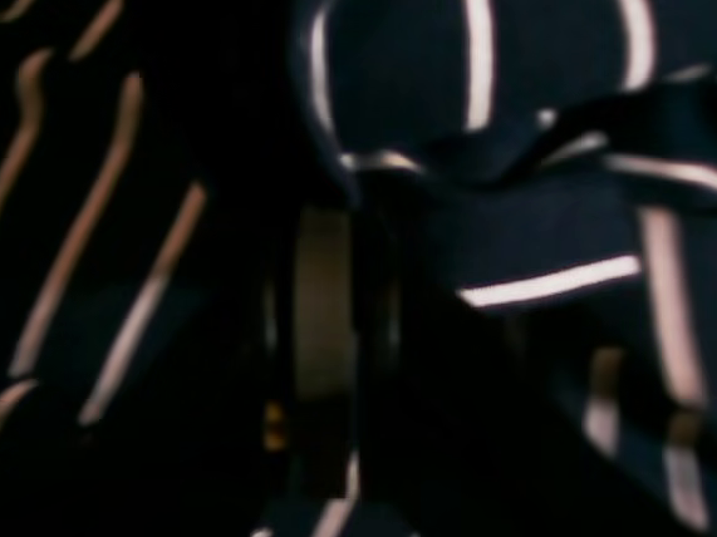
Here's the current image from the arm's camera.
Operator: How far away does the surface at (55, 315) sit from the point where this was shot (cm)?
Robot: 19.5 cm.
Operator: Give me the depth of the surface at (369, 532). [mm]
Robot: 208 mm.
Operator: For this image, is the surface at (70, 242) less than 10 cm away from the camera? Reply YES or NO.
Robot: NO.
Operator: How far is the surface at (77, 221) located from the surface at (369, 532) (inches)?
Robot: 5.0 in.
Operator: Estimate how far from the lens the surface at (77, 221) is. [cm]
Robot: 19.1 cm.
